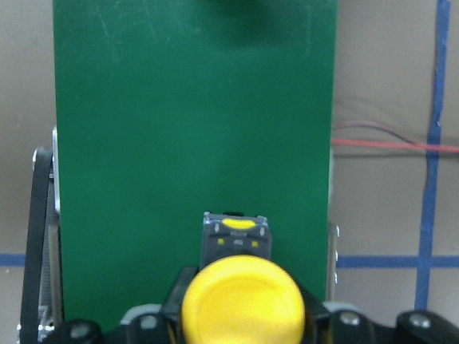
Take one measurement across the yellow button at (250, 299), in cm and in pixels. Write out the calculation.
Actual size ≈ 3.8 cm
Endpoints: (183, 299), (302, 299)
Apparent size = 302 - 183 = 119 px
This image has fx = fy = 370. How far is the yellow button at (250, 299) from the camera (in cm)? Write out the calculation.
Depth = focal length · actual size / apparent size = 370 · 3.8 / 119 = 11.8 cm
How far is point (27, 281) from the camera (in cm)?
21.8
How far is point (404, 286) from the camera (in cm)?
28.3
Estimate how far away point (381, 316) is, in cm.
28.5
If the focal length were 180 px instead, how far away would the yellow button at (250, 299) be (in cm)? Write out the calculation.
Depth = focal length · actual size / apparent size = 180 · 3.8 / 119 = 5.7 cm
